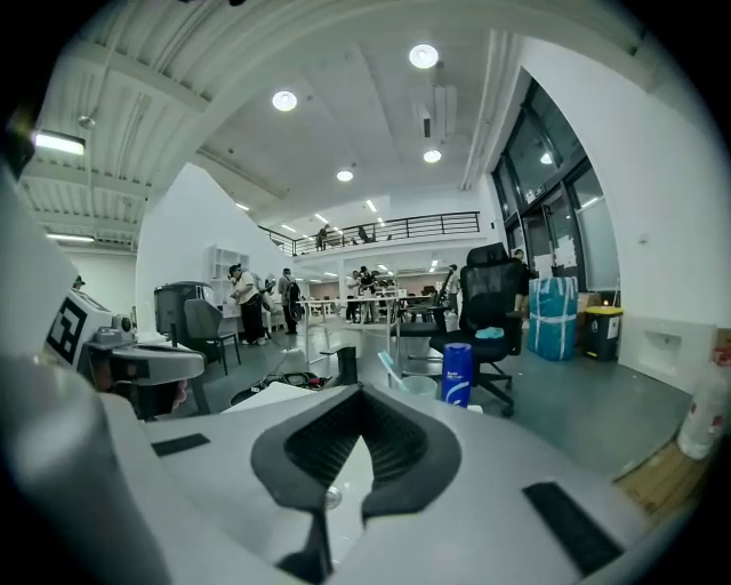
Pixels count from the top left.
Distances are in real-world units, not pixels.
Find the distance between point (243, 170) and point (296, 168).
About 1.87 m.

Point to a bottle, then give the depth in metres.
(457, 374), 0.28 m

